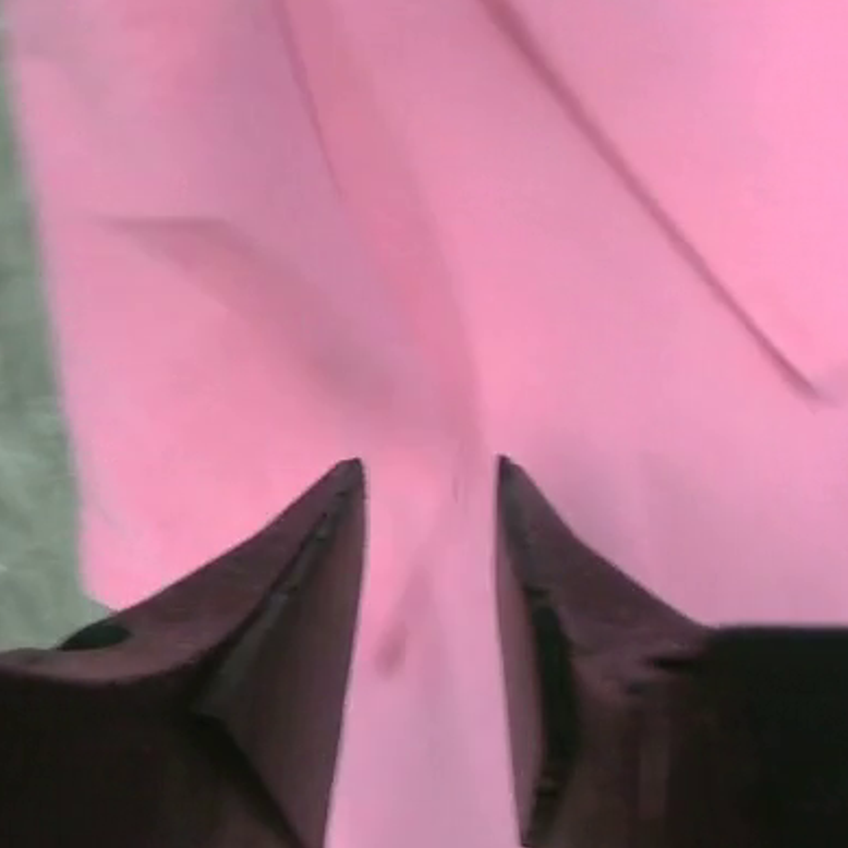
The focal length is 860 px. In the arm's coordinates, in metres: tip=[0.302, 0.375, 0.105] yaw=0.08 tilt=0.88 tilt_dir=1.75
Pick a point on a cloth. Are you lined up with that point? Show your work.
Cloth: at (698, 186)
Where the gripper would land if lowered vertically: (477, 444)
Error right in the picture ~ 0.059 m
Error up in the picture ~ 0.069 m
Picture right, in the arm's axes = (cos(yaw), sin(yaw)) = (cos(0.08), sin(0.08)) = (0.997, 0.080)
Picture up, in the arm's axes = (-sin(yaw), cos(yaw)) = (-0.080, 0.997)
Move = error right * picture right + error up * picture up = 0.059 * (0.997, 0.080) + 0.069 * (-0.080, 0.997) = (0.053, 0.074) m
New position = tip + move = (0.302, 0.375) + (0.053, 0.074) = (0.355, 0.449) m
Distance to move = sqrt(0.053**2 + 0.074**2) = 0.091 m
Lined up (within 0.02 m)? 0.091 >= 0.02, so no
